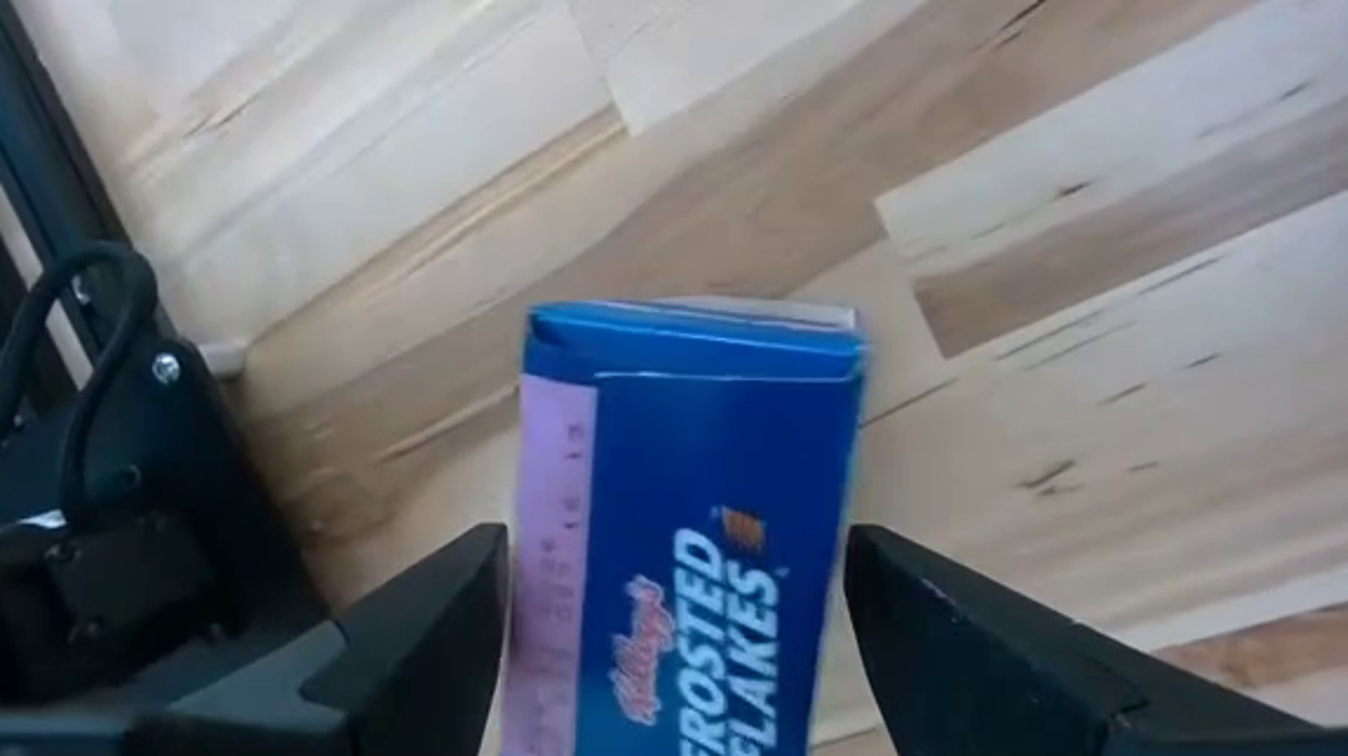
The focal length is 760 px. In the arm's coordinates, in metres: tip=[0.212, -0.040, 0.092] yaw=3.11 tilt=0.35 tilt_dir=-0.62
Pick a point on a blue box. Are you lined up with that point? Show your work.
Blue box: pixel (689, 395)
Going straight down, the gripper lands at: (688, 562)
Gap right in the picture ≈ 0.003 m
Gap up in the picture ≈ 0.026 m
Picture right, in the arm's axes = (cos(yaw), sin(yaw)) = (cos(3.11), sin(3.11)) = (-1.000, 0.032)
Picture up, in the arm's axes = (-sin(yaw), cos(yaw)) = (-0.032, -1.000)
Move = gap right * picture right + gap up * picture up = 0.003 * (-1.000, 0.032) + 0.026 * (-0.032, -1.000) = (-0.004, -0.026) m
New position = tip + move = (0.212, -0.040) + (-0.004, -0.026) = (0.208, -0.066) m
Length of the move = sqrt((-0.004)^2 + (-0.026)^2) = 0.026 m
Lined up (within 0.02 m)? 0.026 >= 0.02, so no
